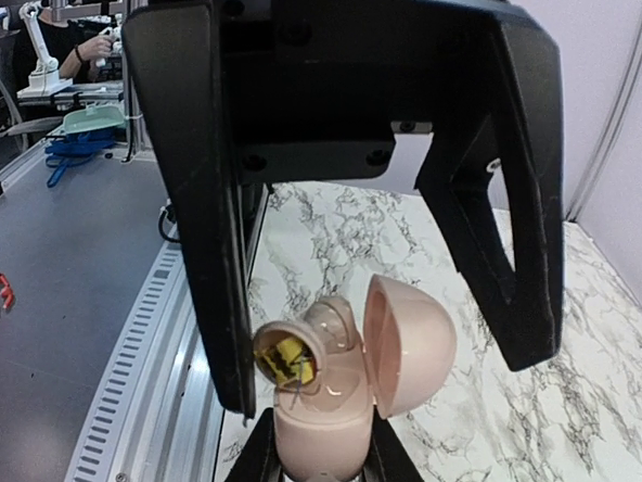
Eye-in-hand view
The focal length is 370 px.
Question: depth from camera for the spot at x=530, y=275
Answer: approx. 6.7 centimetres

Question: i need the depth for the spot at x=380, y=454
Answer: approx. 7.0 centimetres

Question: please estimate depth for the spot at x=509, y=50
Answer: approx. 6.8 centimetres

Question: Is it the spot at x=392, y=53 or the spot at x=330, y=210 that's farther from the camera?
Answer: the spot at x=330, y=210

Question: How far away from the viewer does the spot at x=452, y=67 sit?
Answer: approx. 8.7 centimetres

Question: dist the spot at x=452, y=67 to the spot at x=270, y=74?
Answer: approx. 5.0 centimetres

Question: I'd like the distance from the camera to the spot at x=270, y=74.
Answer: approx. 9.7 centimetres

